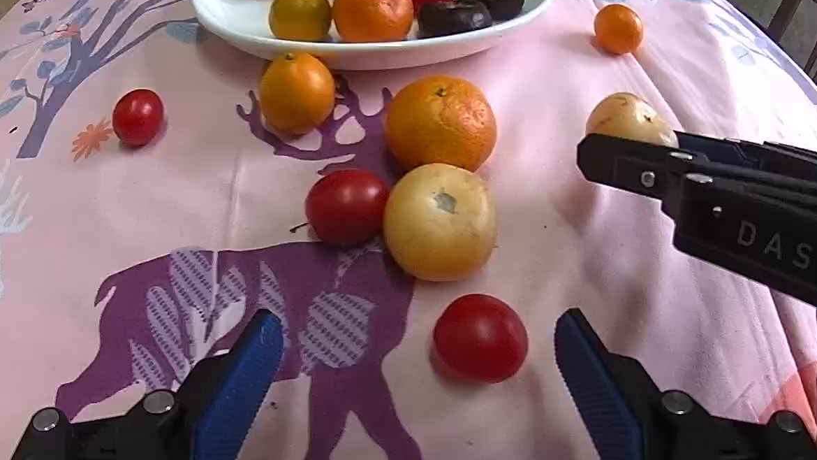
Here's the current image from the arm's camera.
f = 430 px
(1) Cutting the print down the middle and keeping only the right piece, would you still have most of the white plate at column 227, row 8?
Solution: no
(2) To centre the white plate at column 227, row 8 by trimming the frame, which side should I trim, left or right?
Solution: right
